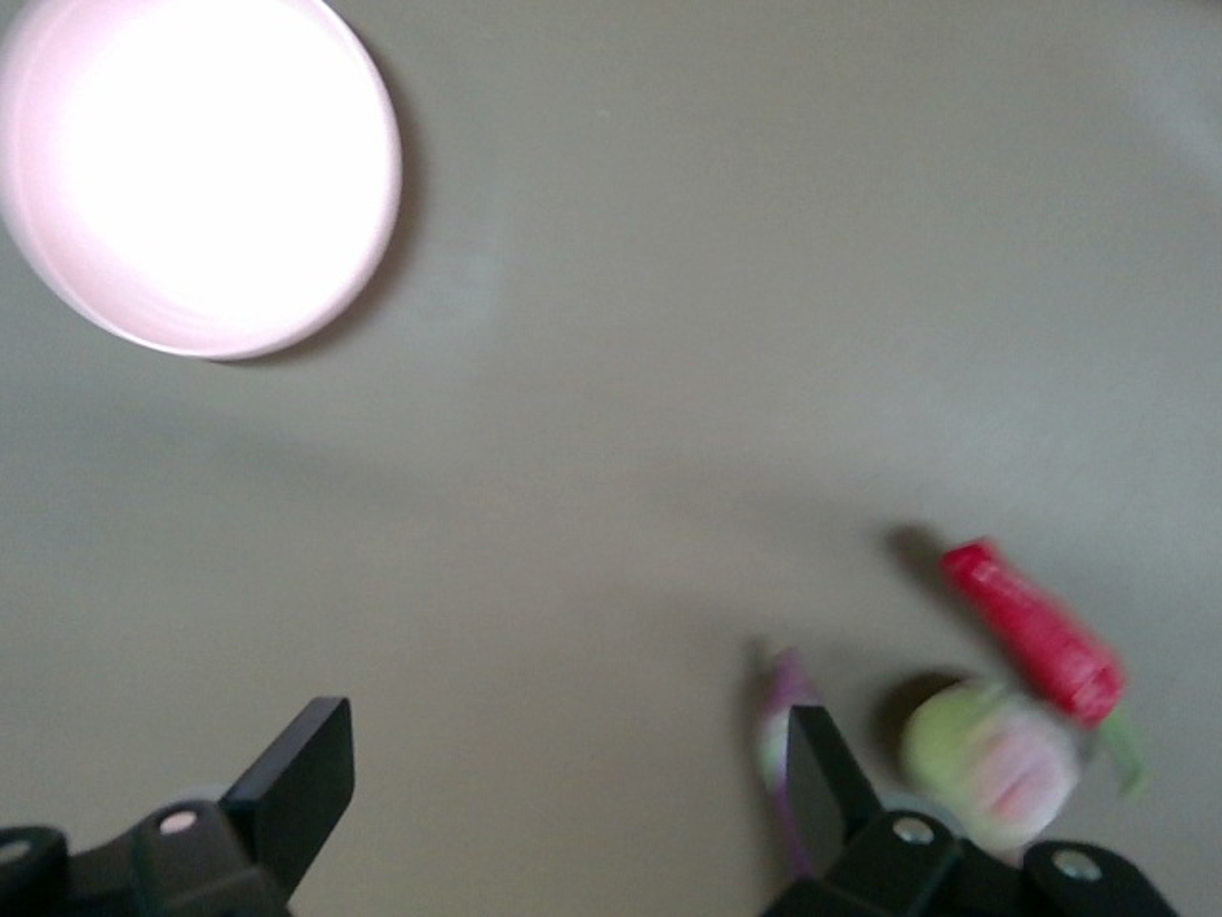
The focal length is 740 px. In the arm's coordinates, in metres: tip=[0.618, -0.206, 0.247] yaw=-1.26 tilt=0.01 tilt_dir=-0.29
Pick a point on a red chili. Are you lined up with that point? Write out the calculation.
Red chili: at (1075, 669)
Spot straight below the gripper: (595, 544)
Error right in the image ≈ 0.245 m
Error up in the image ≈ -0.063 m
Image right, in the arm's axes = (cos(yaw), sin(yaw)) = (cos(-1.26), sin(-1.26)) = (0.306, -0.952)
Image up, in the arm's axes = (-sin(yaw), cos(yaw)) = (0.952, 0.306)
Move = error right × image right + error up × image up = 0.245 × (0.306, -0.952) + (-0.063) × (0.952, 0.306) = (0.015, -0.253) m
Target = tip + move = (0.618, -0.206) + (0.015, -0.253) = (0.633, -0.459) m
Length of the move = √(0.015² + (-0.253)²) = 0.253 m
Lined up (within 0.02 m)? 0.253 ≥ 0.02, so no
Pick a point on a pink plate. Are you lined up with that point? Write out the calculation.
Pink plate: at (201, 170)
Spot straight below the gripper: (595, 544)
Error right in the image ≈ -0.200 m
Error up in the image ≈ 0.204 m
Image right, in the arm's axes = (cos(yaw), sin(yaw)) = (cos(-1.26), sin(-1.26)) = (0.306, -0.952)
Image up, in the arm's axes = (-sin(yaw), cos(yaw)) = (0.952, 0.306)
Move = error right × image right + error up × image up = -0.200 × (0.306, -0.952) + 0.204 × (0.952, 0.306) = (0.133, 0.253) m
Target = tip + move = (0.618, -0.206) + (0.133, 0.253) = (0.751, 0.047) m
Length of the move = √(0.133² + 0.253²) = 0.286 m
Lined up (within 0.02 m)? 0.286 ≥ 0.02, so no
